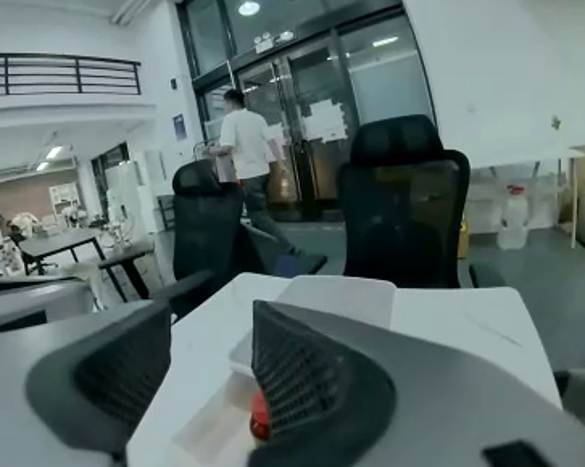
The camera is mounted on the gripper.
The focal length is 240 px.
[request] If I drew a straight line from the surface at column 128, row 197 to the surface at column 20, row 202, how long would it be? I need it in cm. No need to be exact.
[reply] 260 centimeters
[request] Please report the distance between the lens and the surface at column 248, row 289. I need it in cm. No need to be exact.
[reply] 66 centimeters
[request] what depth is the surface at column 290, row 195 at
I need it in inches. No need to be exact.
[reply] 144 inches
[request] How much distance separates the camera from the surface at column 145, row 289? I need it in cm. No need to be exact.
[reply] 113 centimeters
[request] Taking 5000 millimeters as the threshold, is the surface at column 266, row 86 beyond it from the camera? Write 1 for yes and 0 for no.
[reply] 0
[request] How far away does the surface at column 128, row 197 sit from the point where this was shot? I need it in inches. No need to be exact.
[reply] 170 inches
